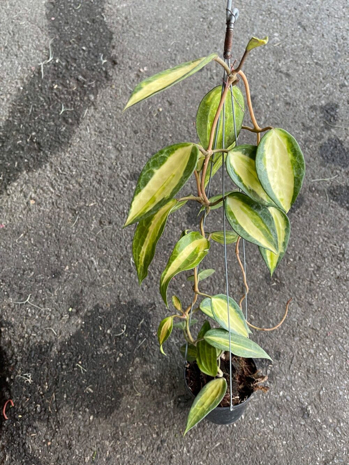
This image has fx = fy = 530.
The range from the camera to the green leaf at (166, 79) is 20.2 inches.
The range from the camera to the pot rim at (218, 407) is 31.7 inches.
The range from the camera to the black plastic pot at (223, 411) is 32.2 inches.
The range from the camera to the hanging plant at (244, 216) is 23.2 inches.
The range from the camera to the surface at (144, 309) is 40.4 inches.
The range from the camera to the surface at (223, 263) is 41.8 inches.
